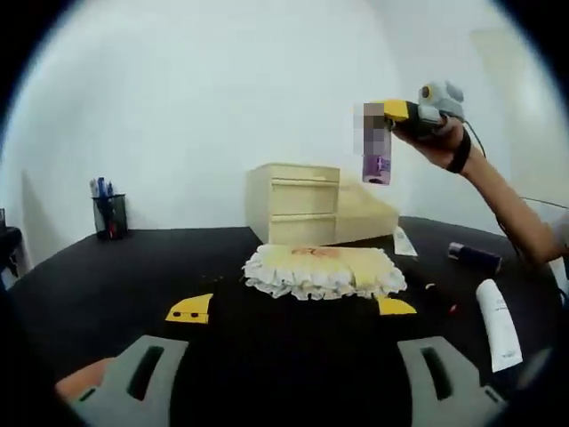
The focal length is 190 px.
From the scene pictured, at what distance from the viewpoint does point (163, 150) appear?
389 mm

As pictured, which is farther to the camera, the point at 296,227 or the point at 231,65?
the point at 231,65

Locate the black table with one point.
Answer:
(116, 285)

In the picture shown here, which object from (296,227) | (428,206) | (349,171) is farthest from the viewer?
(428,206)

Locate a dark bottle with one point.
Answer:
[474, 257]

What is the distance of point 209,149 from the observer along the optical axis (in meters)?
0.437

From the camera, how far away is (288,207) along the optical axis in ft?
1.033

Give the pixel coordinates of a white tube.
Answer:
(498, 324)

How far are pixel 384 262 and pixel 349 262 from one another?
5.0cm

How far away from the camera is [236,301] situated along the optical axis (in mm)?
163

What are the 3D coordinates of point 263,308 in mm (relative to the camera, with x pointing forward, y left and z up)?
(156, 22, -87)

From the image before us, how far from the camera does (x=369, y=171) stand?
214 mm

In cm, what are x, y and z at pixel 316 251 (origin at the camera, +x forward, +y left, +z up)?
(25.1, -3.9, -5.2)

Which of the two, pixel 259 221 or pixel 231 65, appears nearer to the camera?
pixel 259 221

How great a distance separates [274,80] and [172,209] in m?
0.469

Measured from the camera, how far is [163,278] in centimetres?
18.1

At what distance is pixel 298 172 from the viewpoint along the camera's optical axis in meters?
0.308

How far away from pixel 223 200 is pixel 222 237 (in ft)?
0.421

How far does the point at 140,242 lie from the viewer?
0.970 ft

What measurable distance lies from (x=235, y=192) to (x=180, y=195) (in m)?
0.146
